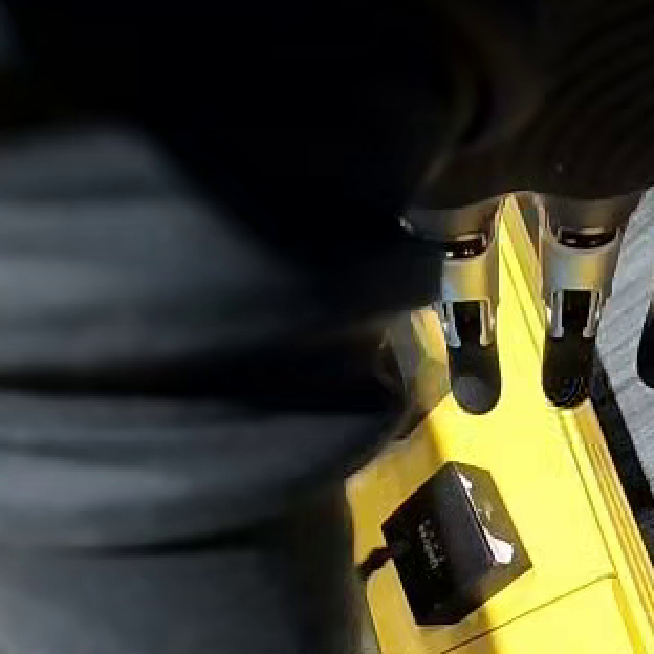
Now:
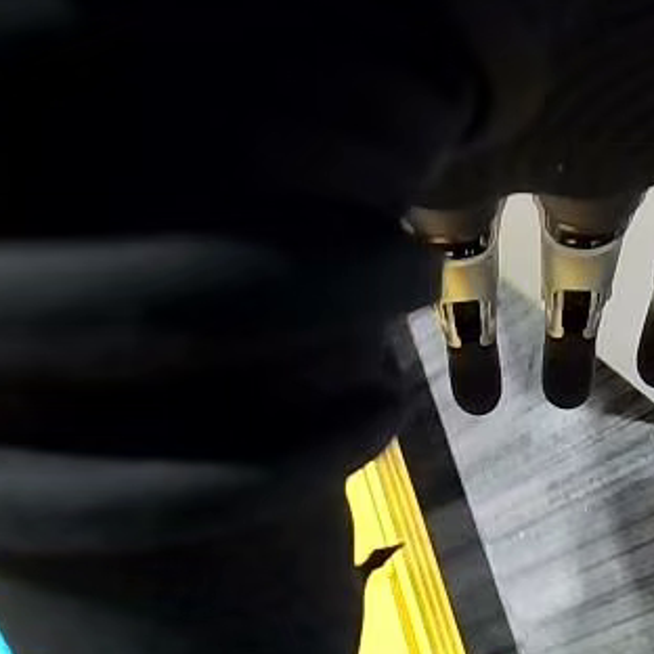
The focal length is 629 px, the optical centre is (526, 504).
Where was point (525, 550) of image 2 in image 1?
out of view
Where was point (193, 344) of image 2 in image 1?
on the gripper
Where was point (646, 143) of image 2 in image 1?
on the gripper
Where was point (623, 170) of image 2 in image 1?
on the gripper
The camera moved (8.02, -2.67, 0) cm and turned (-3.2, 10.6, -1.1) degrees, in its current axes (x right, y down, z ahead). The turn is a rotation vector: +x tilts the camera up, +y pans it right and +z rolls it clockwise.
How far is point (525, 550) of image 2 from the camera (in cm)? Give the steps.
Same point in image 1: out of view, so can't triangulate
Estimated depth ≈ 63.7 cm
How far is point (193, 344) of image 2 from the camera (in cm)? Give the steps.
Same point in image 1: it moves with the camera, so can't triangulate
Estimated depth ≈ 4.9 cm
